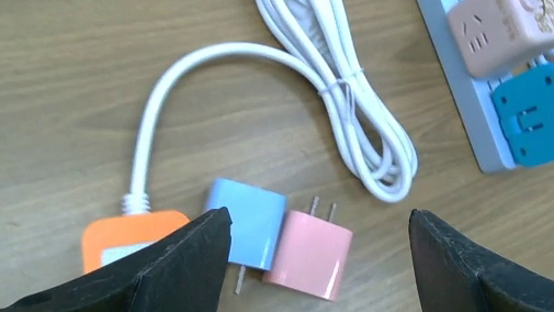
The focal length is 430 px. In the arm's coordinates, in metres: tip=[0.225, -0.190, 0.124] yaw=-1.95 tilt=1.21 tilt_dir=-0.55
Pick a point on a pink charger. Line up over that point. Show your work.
Pink charger: pixel (313, 247)
Where the gripper would land: (257, 245)
Offset right in the picture ≈ 0.031 m
Offset up in the picture ≈ 0.000 m
Picture right, in the arm's axes = (cos(yaw), sin(yaw)) = (cos(-1.95), sin(-1.95)) = (-0.370, -0.929)
Picture up, in the arm's axes = (-sin(yaw), cos(yaw)) = (0.929, -0.370)
Move = offset right * picture right + offset up * picture up = 0.031 * (-0.370, -0.929) + 0.000 * (0.929, -0.370) = (-0.011, -0.029) m
New position = tip + move = (0.225, -0.190) + (-0.011, -0.029) = (0.214, -0.219) m
Distance to move = sqrt((-0.011)^2 + (-0.029)^2) = 0.031 m
Lined up before moving (within 0.02 m)? 0.031 >= 0.02, so no
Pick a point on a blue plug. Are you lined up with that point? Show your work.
Blue plug: pixel (546, 121)
Where the gripper would land: (257, 245)
Offset right in the picture ≈ 0.184 m
Offset up in the picture ≈ 0.085 m
Picture right, in the arm's axes = (cos(yaw), sin(yaw)) = (cos(-1.95), sin(-1.95)) = (-0.370, -0.929)
Picture up, in the arm's axes = (-sin(yaw), cos(yaw)) = (0.929, -0.370)
Move = offset right * picture right + offset up * picture up = 0.184 * (-0.370, -0.929) + 0.085 * (0.929, -0.370) = (0.011, -0.202) m
New position = tip + move = (0.225, -0.190) + (0.011, -0.202) = (0.236, -0.392) m
Distance to move = sqrt(0.011^2 + (-0.202)^2) = 0.202 m
Lined up (within 0.02 m)? 0.202 >= 0.02, so no
